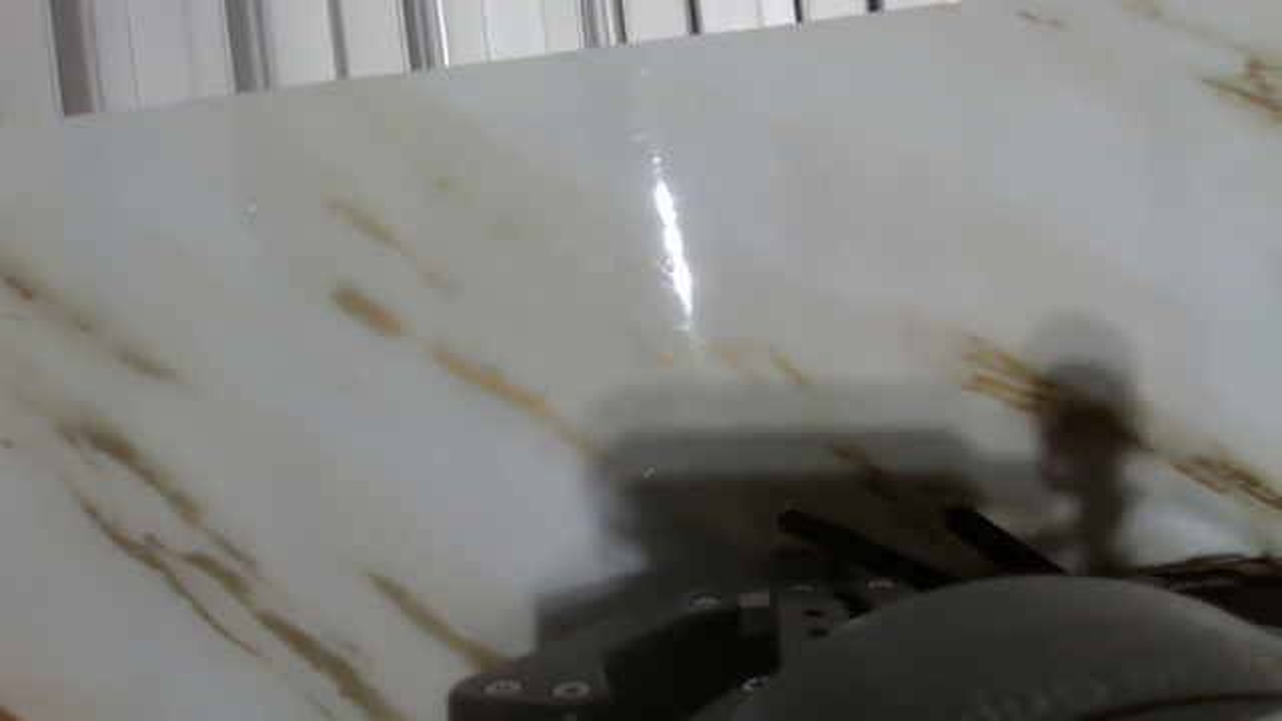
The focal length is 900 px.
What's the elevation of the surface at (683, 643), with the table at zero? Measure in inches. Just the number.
4.1
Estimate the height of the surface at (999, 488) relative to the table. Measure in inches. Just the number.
0.0
